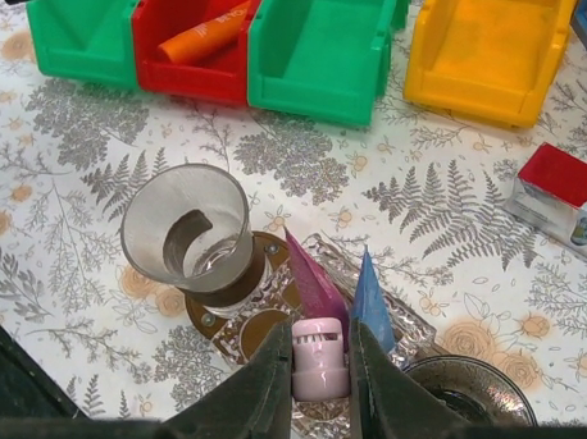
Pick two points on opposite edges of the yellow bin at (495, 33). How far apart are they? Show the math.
Physical size ≈ 12.2 cm
Edges: (422, 8), (565, 48)
Apparent size = sqrt((565 - 422)^2 + (48 - 8)^2) = 148 px
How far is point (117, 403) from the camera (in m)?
0.41
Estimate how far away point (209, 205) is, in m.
0.36
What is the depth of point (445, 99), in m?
0.45
